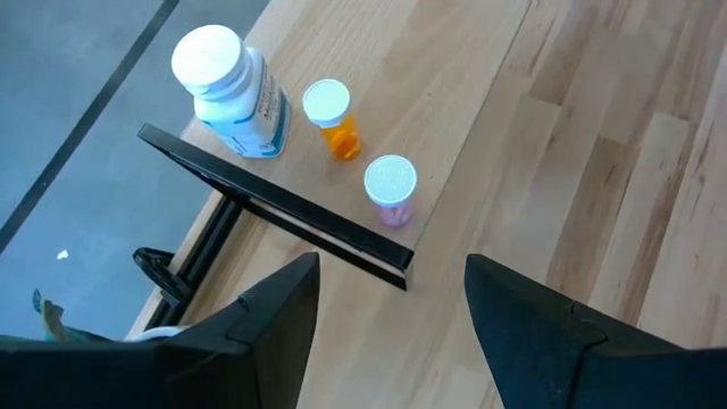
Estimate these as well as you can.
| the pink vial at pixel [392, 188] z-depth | 18.3 cm |
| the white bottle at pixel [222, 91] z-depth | 19.6 cm |
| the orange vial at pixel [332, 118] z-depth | 19.8 cm |
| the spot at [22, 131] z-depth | 155.0 cm |
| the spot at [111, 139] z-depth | 148.5 cm |
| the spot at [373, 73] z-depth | 27.6 cm |
